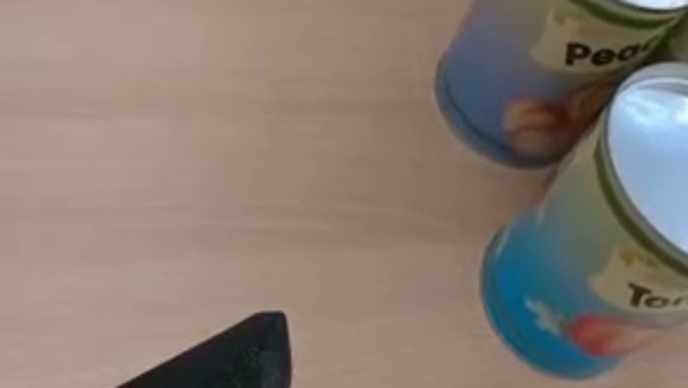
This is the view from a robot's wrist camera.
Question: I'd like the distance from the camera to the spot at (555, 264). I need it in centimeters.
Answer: Approximately 23.3 centimeters.

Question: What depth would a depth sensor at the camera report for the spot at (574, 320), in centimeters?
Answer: Approximately 24.0 centimeters.

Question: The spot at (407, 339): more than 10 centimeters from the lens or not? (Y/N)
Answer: Y.

